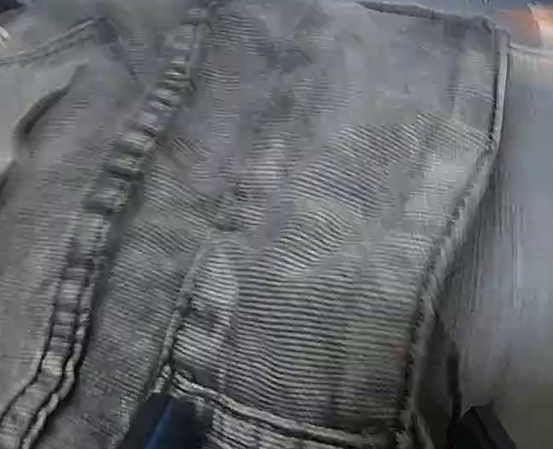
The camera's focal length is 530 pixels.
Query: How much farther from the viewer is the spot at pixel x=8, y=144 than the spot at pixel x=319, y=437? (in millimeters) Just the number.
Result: 62
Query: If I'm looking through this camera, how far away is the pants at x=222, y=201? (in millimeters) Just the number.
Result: 126
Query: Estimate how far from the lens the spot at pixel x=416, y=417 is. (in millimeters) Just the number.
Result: 89
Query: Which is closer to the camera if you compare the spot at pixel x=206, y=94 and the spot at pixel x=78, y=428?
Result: spot at pixel x=78, y=428
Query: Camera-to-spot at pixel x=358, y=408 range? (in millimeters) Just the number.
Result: 90
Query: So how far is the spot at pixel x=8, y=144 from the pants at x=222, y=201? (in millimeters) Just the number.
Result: 79
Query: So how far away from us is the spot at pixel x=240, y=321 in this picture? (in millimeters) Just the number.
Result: 105
